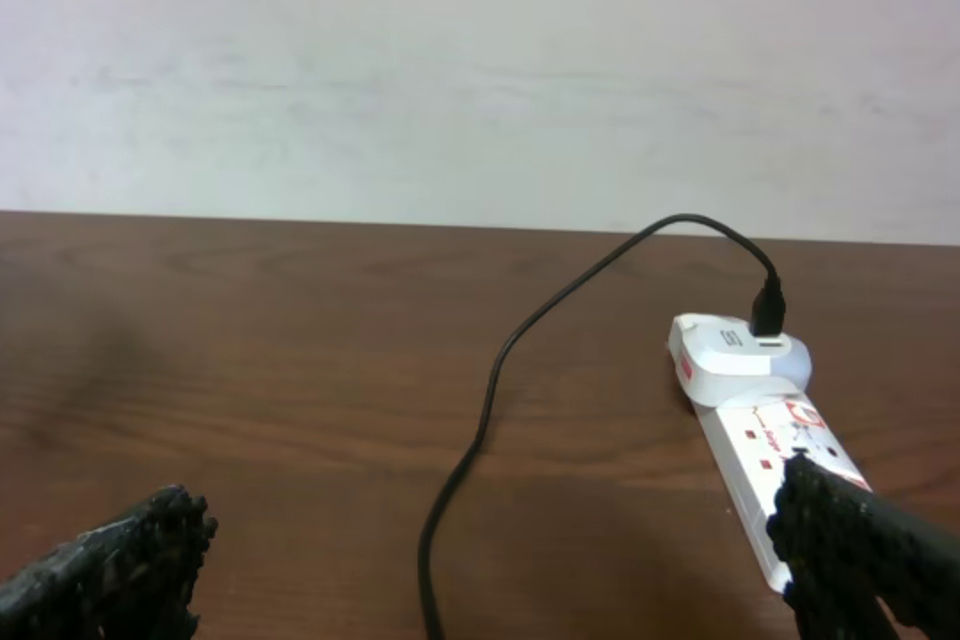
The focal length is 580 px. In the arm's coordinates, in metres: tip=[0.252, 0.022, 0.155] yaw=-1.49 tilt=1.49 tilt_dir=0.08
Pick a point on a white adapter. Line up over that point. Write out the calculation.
White adapter: pixel (742, 372)
Spot straight below the gripper: below the picture
Error right in the picture ≈ 0.154 m
Error up in the picture ≈ 0.200 m
Picture right, in the arm's axes = (cos(yaw), sin(yaw)) = (cos(-1.49), sin(-1.49)) = (0.081, -0.997)
Picture up, in the arm's axes = (-sin(yaw), cos(yaw)) = (0.997, 0.081)
Move = error right · picture right + error up · picture up = 0.154 · (0.081, -0.997) + 0.200 · (0.997, 0.081) = (0.212, -0.137) m
New position = tip + move = (0.252, 0.022) + (0.212, -0.137) = (0.464, -0.115) m
Length of the move = √(0.212² + (-0.137)²) = 0.252 m
Lined up before moving (within 0.02 m)? 0.252 ≥ 0.02, so no
